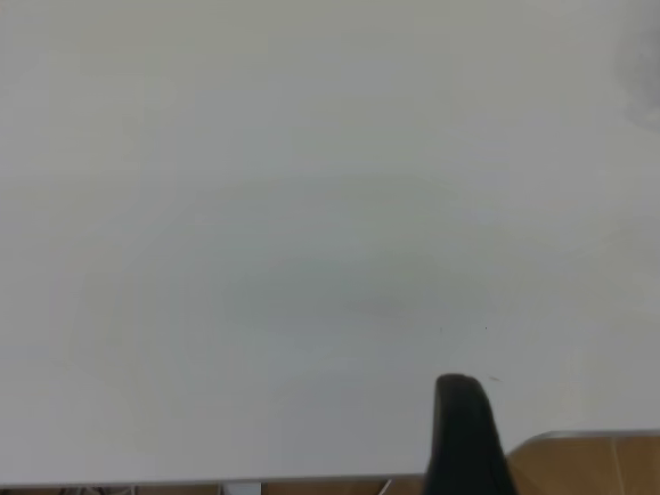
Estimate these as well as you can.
Operator: What's the distance to the spot at (529, 462) from the camera position?
Options: 113.6 inches | 52.0 inches
Robot: 52.0 inches
Operator: Checking: how far is the spot at (71, 209) from the spot at (221, 440)?
Options: 4.9 inches | 16.0 inches | 8.8 inches
Robot: 8.8 inches
Operator: Is it more than 11 inches from the camera to the spot at (267, 185)?
Options: No | Yes
Robot: Yes
Operator: Estimate the distance from the camera to the spot at (216, 224).
Options: 99.1 inches | 213.0 inches | 21.4 inches | 46.1 inches
Robot: 21.4 inches
Operator: In this image, which is closer: the spot at (221, 440) or the spot at (71, 209)?
Options: the spot at (221, 440) | the spot at (71, 209)
Robot: the spot at (221, 440)
Operator: distance camera the spot at (35, 167)
Options: 22.7 inches | 43.3 inches | 11.9 inches | 82.5 inches
Robot: 22.7 inches
Operator: How far away does the spot at (8, 131) sit from the point where this was shot?
Options: 11.1 inches | 104.5 inches | 23.4 inches | 49.5 inches
Robot: 23.4 inches
